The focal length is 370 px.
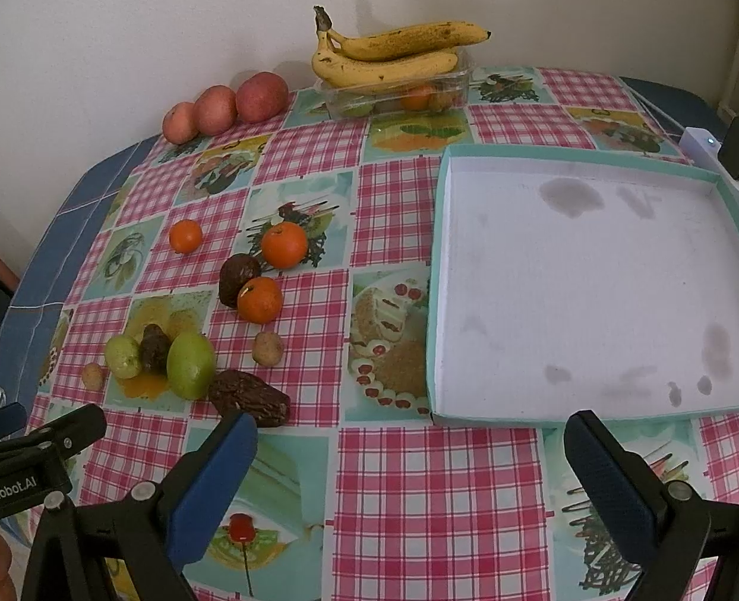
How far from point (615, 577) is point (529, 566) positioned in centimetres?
5.6

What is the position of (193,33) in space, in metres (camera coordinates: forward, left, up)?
(0.420, 0.297, 0.425)

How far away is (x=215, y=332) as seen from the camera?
0.925ft

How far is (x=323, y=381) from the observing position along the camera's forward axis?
0.239 meters

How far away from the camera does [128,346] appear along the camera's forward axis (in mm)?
257

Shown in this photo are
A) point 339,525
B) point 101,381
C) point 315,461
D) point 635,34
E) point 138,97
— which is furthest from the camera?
point 138,97

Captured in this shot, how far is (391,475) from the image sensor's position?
0.643 ft

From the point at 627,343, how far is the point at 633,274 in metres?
0.060

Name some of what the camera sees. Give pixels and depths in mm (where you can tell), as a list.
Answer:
- shallow white tray (600,281): 225 mm
- clear plastic box (397,94)

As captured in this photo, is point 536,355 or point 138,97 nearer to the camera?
point 536,355

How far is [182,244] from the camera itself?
1.072ft

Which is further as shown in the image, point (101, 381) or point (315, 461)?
point (101, 381)

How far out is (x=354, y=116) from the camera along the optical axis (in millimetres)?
412

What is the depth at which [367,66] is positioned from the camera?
1.141 ft

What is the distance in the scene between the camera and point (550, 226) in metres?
0.259

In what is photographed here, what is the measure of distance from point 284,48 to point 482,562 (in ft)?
2.096

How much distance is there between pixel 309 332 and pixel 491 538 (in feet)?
0.600

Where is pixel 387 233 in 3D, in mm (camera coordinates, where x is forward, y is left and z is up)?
(297, -14, 55)
